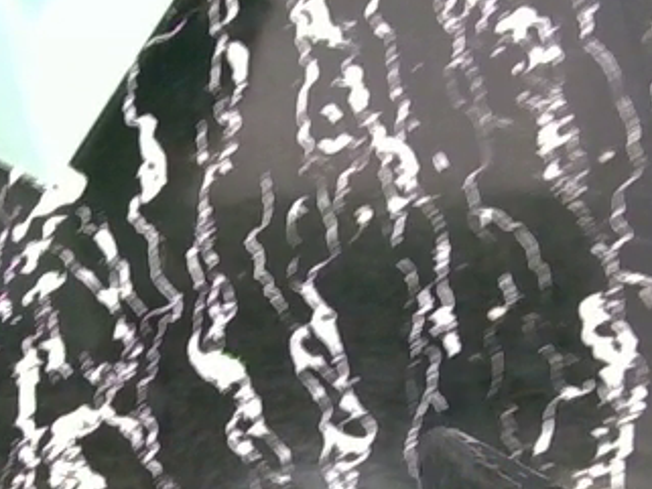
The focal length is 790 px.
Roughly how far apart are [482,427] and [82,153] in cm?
26.6

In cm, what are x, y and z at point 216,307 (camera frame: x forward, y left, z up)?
(42.3, 5.9, -3.4)

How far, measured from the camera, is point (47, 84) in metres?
0.442

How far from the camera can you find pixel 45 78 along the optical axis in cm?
44.3

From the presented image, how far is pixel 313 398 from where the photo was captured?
16.32 inches

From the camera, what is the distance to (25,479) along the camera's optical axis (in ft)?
1.209

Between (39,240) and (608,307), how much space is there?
1.045ft

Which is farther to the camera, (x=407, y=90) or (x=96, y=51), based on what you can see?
(x=407, y=90)

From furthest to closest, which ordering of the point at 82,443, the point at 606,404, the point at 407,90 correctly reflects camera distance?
the point at 407,90 → the point at 606,404 → the point at 82,443

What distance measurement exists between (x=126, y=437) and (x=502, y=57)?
0.324 metres

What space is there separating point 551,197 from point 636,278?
6.6 centimetres

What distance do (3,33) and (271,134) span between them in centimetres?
18.5

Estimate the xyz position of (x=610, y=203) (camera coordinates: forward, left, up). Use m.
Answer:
(0.495, -0.163, 0.022)

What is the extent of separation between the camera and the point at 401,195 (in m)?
0.471

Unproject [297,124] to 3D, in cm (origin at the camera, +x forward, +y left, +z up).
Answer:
(47.6, 1.8, 6.9)

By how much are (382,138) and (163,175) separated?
130mm

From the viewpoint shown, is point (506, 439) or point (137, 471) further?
point (506, 439)

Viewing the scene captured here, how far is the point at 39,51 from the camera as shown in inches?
17.65

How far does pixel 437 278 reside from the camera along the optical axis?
1.494ft

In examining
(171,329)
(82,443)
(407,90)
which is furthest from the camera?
(407,90)

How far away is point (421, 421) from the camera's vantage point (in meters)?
0.422

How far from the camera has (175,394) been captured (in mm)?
401

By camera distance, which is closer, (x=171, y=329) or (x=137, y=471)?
(x=137, y=471)
